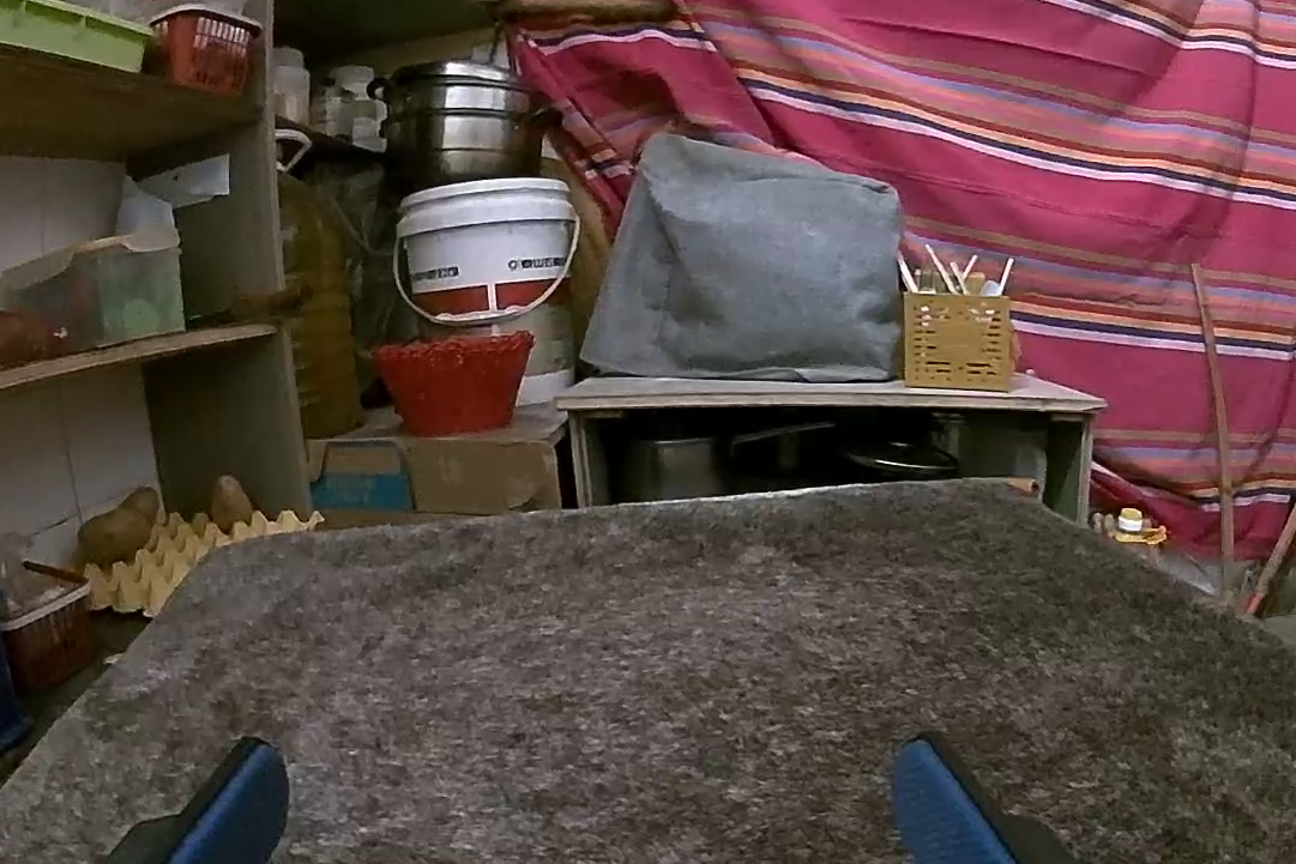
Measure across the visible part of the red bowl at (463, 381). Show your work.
Physical size ≈ 18.2 cm
Opposite edges: (391, 393), (522, 376)
Apparent size = sqrt((522 - 391)^2 + (393 - 376)^2) = 132 px
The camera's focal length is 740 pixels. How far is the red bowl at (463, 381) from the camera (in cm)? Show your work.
Distance from the camera = focal length * physical size / apparent size = 740 * 18.2 / 132 = 102.0 cm
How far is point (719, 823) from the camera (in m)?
0.263
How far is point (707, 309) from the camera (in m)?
1.051
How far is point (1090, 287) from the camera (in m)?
1.131
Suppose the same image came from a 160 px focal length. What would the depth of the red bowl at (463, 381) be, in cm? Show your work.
Distance from the camera = focal length * physical size / apparent size = 160 * 18.2 / 132 = 22.1 cm
